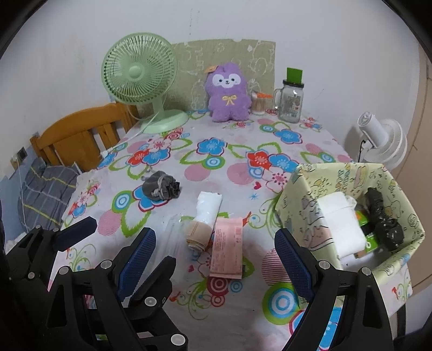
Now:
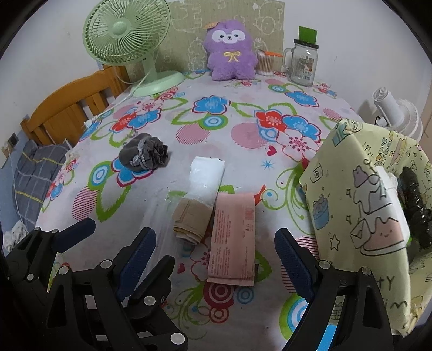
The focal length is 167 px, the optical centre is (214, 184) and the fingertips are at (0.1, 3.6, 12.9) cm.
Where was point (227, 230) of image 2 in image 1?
[223, 241]
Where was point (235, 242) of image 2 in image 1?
[228, 249]
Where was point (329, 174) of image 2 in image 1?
[291, 202]
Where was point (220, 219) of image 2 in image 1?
[218, 235]
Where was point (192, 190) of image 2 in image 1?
[199, 215]
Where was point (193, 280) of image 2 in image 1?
[199, 276]
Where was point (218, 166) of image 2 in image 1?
[217, 199]
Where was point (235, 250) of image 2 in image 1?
[228, 255]
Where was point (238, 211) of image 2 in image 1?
[231, 229]
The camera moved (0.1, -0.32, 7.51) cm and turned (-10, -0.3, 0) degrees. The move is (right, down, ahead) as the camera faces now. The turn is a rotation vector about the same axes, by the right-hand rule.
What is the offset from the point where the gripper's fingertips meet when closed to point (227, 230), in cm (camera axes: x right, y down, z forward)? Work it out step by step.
Same point in image 1: (223, 241)
Lens distortion: too large to triangulate
Depth by eye ≈ 14.6 cm
Right of the camera = (x − centre x) × depth ÷ focal length = (227 − 214) × 14.6 ÷ 167 = 1.1 cm
Down from the camera = (y − centre y) × depth ÷ focal length = (230 − 184) × 14.6 ÷ 167 = 4.0 cm
Offset = (right, down, depth) − fingertips = (1.1, 4.0, 14.6) − (0.1, 3.6, 12.9) = (1.0, 0.4, 1.7) cm
Between the fingers? no
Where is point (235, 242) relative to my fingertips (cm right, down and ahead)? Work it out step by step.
Same point in image 1: (228, 249)
Lens distortion: too large to triangulate
Depth by eye ≈ 13.8 cm
Right of the camera ≈ 1.8 cm
Down from the camera ≈ 5.0 cm
Offset = (right, down, depth) − fingertips = (1.8, 5.0, 13.8) − (0.1, 3.6, 12.9) = (1.7, 1.4, 0.9) cm
Between the fingers? maybe
